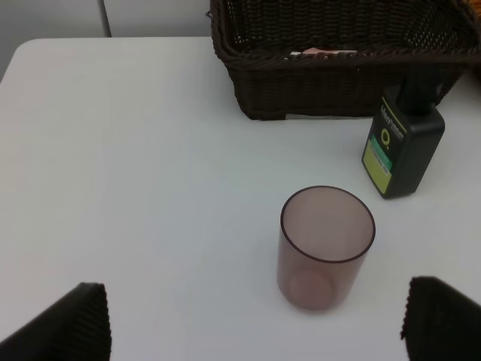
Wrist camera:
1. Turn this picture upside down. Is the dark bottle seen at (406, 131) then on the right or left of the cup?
left
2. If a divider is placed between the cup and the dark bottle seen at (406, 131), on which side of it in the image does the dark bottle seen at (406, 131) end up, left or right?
right
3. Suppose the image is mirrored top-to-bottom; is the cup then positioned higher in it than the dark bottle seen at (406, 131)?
yes
